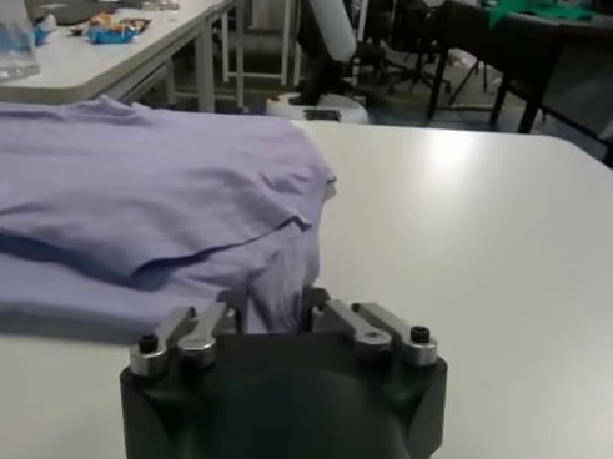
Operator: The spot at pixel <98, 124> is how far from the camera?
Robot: 423 mm
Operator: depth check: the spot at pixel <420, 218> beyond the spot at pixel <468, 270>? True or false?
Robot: True
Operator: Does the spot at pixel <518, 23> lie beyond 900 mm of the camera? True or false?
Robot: True
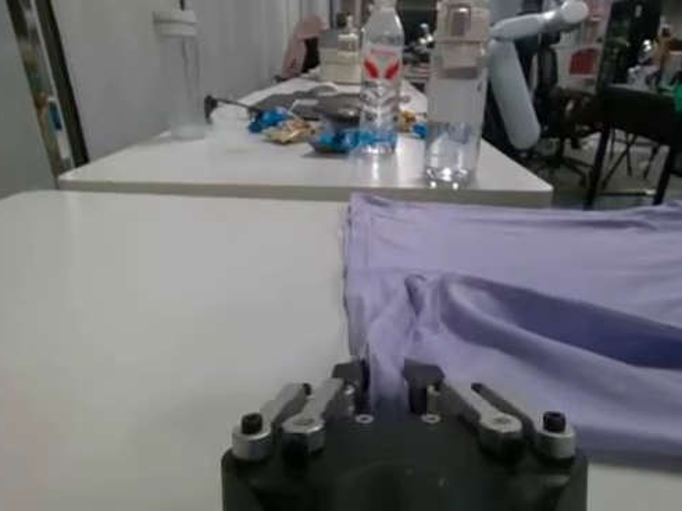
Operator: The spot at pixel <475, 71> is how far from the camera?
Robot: 520 mm
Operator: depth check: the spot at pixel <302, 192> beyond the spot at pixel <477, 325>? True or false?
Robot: True
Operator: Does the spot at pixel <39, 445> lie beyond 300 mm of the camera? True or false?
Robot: False
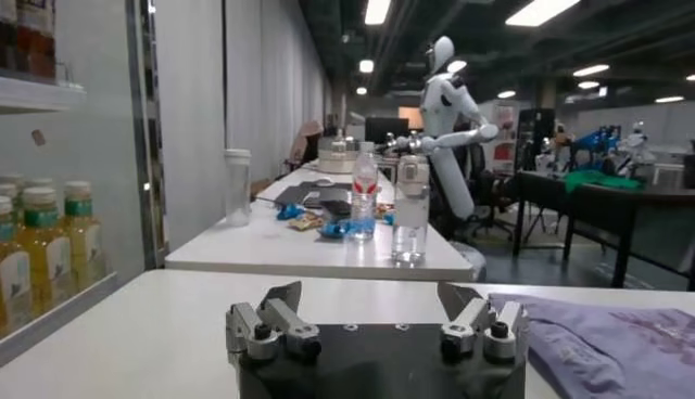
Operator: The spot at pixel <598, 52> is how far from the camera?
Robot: 6698 mm
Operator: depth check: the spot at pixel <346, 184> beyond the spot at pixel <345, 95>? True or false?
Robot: False
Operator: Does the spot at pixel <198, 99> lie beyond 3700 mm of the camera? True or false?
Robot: False
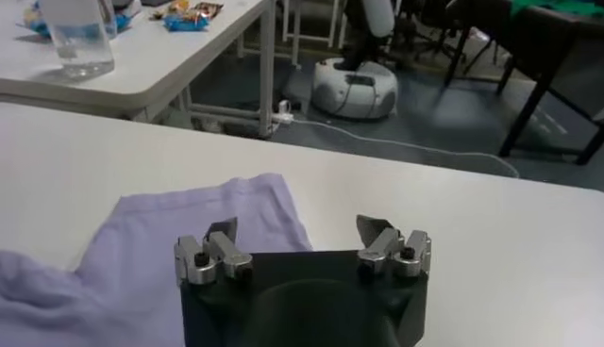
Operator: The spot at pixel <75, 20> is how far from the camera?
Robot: 425 mm
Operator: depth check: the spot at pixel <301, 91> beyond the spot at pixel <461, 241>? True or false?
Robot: True
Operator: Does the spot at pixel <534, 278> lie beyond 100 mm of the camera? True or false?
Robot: True
